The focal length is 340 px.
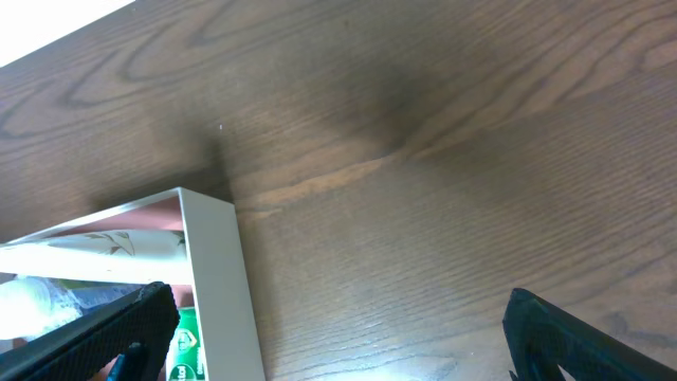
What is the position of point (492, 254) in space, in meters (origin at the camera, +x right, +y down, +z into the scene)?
(0.141, 0.059, 0.306)

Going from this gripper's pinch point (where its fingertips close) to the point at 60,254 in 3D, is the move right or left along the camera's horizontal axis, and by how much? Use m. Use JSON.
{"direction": "left", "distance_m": 0.149}

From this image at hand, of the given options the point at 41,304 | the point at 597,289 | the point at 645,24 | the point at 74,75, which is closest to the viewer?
the point at 41,304

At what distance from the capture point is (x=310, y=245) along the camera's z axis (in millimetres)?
343

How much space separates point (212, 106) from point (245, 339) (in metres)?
0.26

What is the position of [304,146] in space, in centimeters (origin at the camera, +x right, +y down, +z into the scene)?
(-3.3, -4.5, 36.7)

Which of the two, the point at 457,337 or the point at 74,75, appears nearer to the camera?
the point at 457,337

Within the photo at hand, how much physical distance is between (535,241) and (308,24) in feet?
1.08

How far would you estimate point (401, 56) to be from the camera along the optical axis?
1.197 feet

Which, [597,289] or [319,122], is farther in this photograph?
[319,122]

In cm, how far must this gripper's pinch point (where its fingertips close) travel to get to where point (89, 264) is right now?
17.8

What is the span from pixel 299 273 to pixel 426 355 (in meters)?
0.14

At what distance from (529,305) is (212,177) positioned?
13.93 inches

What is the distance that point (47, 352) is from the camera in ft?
0.20

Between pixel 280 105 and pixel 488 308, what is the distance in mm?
290

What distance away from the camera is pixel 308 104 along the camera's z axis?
37.6 cm

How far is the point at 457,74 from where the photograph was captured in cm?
34.7

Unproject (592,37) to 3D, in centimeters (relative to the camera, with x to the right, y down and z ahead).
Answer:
(24.8, -14.6, 32.7)

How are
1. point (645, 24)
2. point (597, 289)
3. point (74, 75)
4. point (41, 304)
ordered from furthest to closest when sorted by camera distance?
point (74, 75) → point (645, 24) → point (597, 289) → point (41, 304)

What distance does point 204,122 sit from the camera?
0.40 metres

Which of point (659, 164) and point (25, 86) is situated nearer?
point (659, 164)

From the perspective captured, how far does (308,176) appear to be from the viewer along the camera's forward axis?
1.176ft

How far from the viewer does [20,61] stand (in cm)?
48.8

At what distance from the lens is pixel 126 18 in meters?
0.46

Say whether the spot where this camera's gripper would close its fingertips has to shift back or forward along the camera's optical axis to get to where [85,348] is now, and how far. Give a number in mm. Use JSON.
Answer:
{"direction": "back", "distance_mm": 30}

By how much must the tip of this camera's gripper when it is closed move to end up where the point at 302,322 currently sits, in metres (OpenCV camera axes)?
(-0.032, 0.093, 0.235)

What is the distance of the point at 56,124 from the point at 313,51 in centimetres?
35.6
